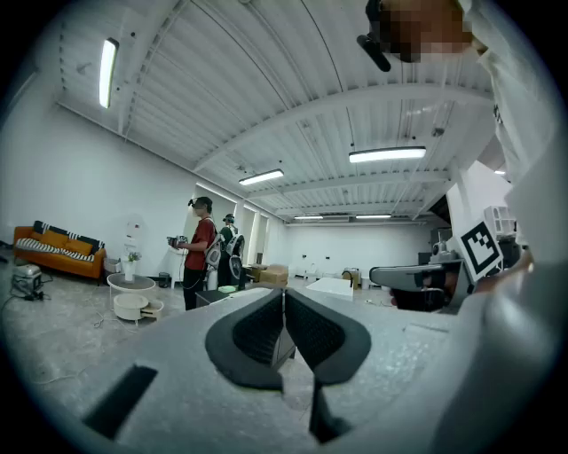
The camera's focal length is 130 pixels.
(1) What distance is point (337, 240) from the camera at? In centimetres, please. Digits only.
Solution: 499.0
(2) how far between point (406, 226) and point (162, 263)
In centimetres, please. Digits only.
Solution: 770.9
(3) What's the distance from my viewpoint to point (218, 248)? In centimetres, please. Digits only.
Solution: 147.1
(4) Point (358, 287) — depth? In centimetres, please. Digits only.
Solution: 430.2
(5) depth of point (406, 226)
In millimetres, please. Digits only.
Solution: 4036
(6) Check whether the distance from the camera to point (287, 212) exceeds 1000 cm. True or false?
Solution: false
